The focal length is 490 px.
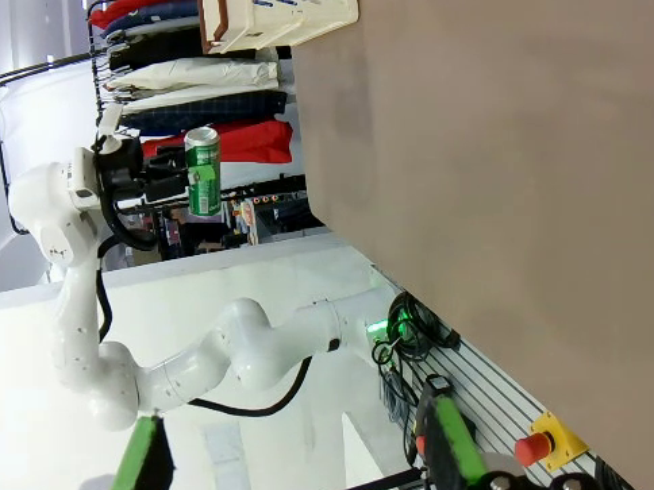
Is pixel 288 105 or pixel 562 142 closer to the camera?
pixel 562 142

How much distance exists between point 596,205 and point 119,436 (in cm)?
232.1

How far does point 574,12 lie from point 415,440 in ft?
2.959

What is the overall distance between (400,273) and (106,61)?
186.9 centimetres

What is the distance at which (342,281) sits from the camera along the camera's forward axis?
7.530 feet

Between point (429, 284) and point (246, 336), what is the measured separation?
46.0 cm

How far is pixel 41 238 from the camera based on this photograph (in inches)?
27.40

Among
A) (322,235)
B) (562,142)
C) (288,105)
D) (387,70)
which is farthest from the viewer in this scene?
(322,235)

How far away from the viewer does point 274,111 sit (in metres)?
2.113

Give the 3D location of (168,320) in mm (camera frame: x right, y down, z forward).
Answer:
(-704, 333, 2062)

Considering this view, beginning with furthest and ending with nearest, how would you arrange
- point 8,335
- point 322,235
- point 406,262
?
point 322,235 → point 8,335 → point 406,262

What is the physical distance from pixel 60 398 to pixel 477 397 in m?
1.939

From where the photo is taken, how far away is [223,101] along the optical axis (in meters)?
2.003

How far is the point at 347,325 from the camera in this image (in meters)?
1.056

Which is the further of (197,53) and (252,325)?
(197,53)

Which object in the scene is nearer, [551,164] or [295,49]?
[551,164]

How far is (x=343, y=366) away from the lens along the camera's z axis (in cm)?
245.8

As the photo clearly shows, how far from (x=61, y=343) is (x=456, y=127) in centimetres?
73.1

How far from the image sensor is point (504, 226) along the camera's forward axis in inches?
18.10

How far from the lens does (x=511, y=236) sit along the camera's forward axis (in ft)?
1.481

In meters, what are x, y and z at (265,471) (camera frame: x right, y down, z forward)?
(-0.334, 1.252, 2.471)

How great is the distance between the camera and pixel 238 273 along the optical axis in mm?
2132

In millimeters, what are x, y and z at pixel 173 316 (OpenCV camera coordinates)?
(-680, 315, 2067)
